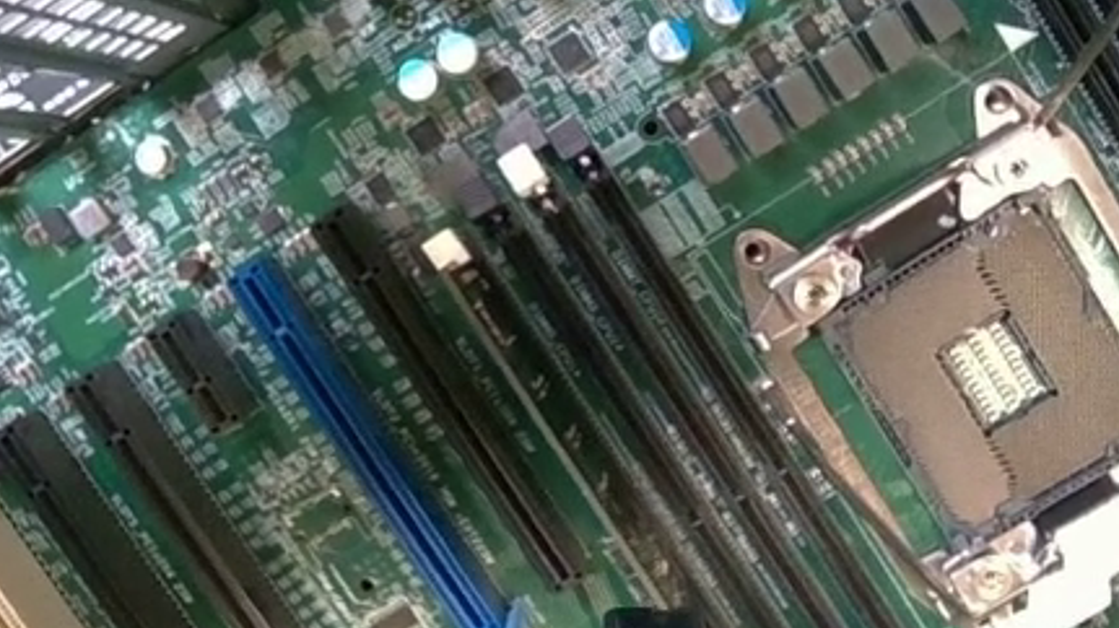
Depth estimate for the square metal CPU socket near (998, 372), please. 21.0 cm
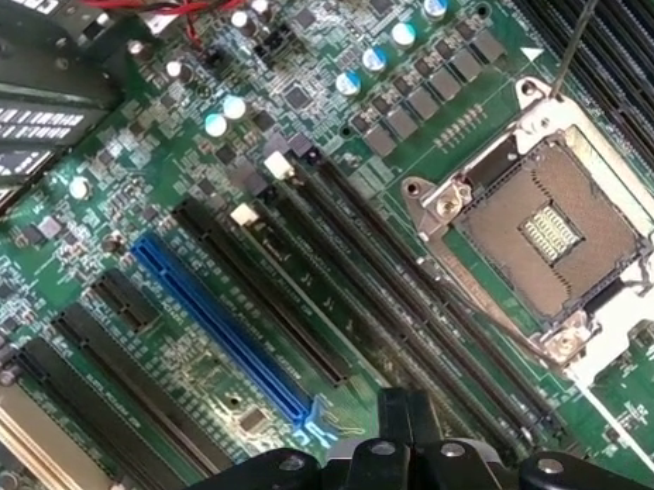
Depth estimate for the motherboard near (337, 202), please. 20.9 cm
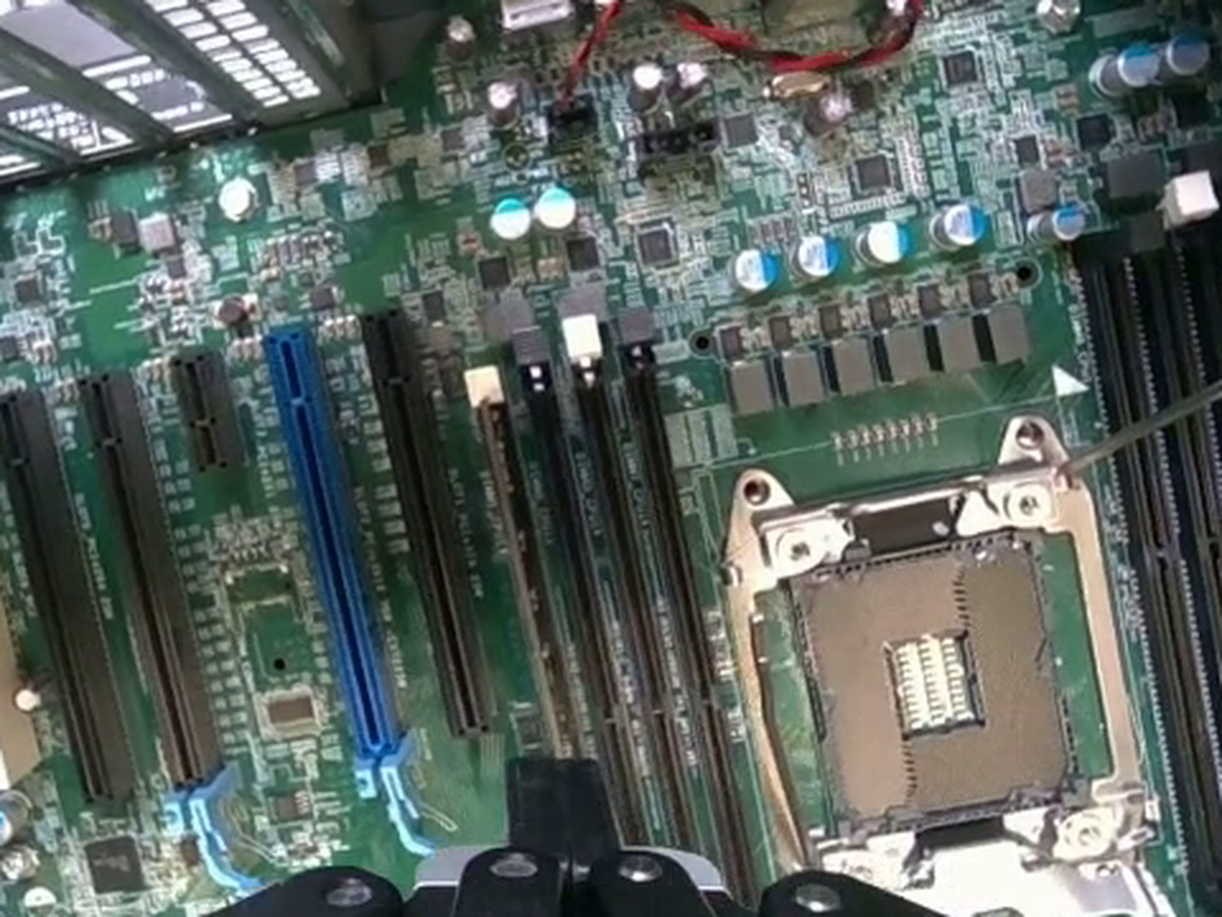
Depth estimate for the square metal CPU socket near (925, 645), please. 20.9 cm
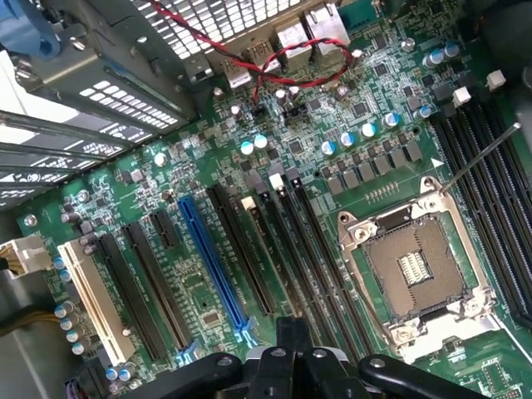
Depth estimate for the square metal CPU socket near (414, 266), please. 20.9 cm
